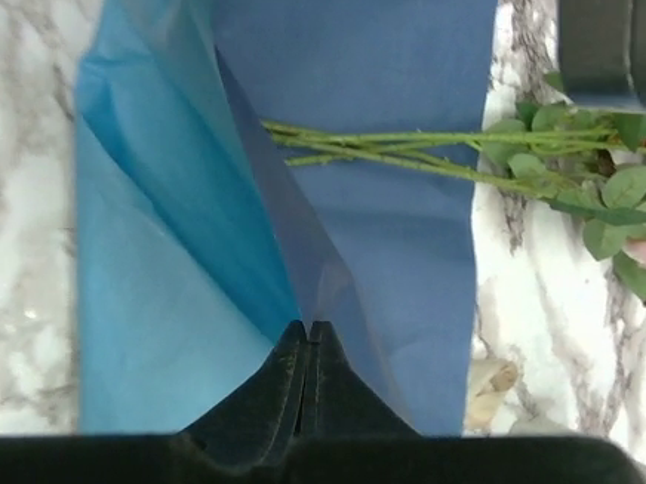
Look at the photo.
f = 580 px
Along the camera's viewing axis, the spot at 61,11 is 32.5 cm out.
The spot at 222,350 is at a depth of 34.5 cm.
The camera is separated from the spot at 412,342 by 42.1 cm.
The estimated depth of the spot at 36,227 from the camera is 32.9 cm.
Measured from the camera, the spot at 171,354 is 34.2 cm away.
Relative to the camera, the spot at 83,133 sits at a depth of 32.9 cm.
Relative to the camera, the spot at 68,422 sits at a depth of 34.4 cm.
